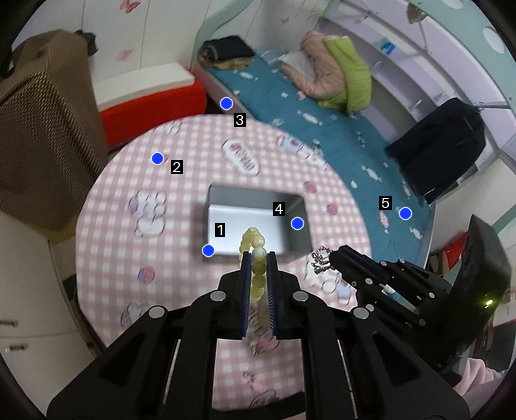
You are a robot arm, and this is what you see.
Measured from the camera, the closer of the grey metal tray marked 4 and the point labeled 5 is the grey metal tray marked 4.
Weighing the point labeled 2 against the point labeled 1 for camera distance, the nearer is the point labeled 1.
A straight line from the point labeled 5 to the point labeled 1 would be 1279 millimeters long.
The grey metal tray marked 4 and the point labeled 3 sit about 985 millimeters from each other.
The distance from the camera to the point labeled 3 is 1029 millimeters.
